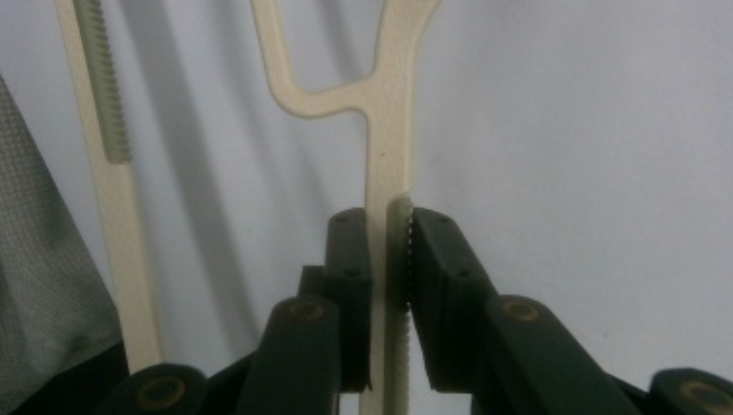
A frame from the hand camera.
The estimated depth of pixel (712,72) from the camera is 170 mm.
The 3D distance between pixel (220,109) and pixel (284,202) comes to 39 mm.
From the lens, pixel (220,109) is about 143 mm away.
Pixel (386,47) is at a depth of 83 mm.
